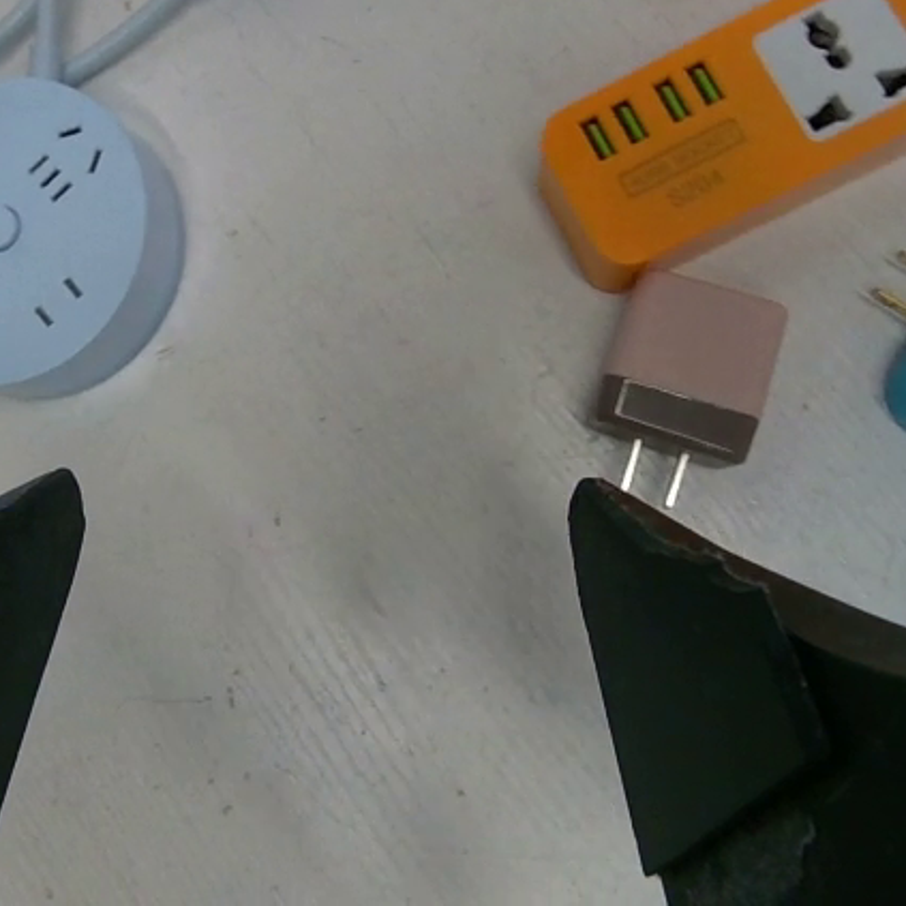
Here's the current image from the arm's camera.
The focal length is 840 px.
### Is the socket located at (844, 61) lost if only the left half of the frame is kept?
yes

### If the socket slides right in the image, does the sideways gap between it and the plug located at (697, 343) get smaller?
no

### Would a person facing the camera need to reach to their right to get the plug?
no

